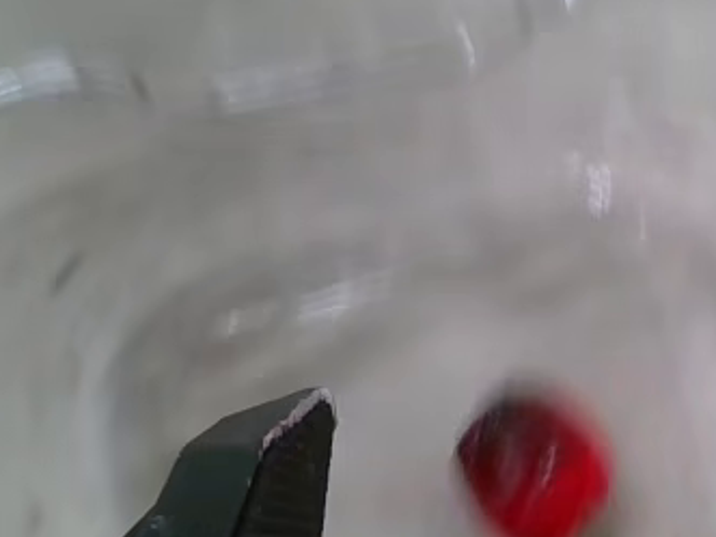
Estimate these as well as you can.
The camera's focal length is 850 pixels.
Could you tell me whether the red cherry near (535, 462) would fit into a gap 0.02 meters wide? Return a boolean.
False
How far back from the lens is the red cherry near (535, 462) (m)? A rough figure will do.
0.18 meters.
